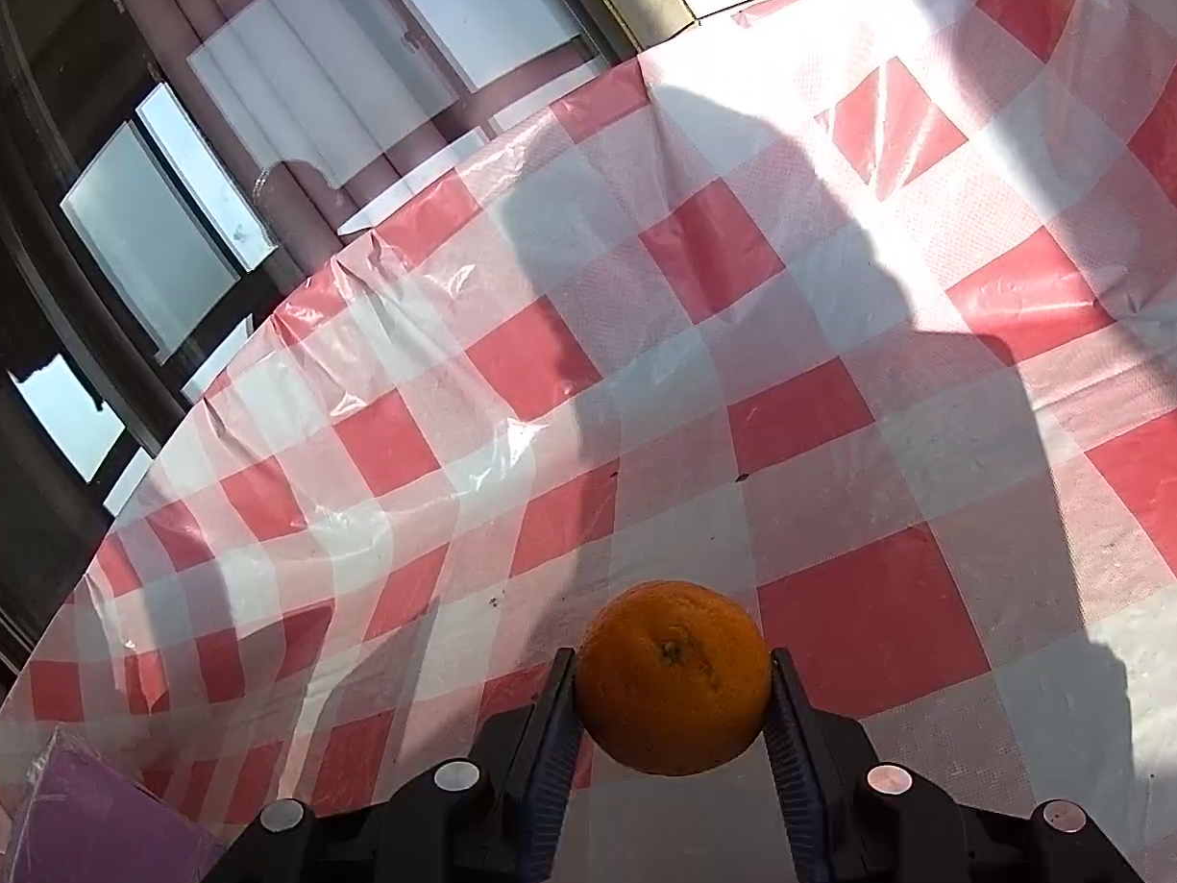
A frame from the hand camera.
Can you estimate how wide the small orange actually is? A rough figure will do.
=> 4 centimeters
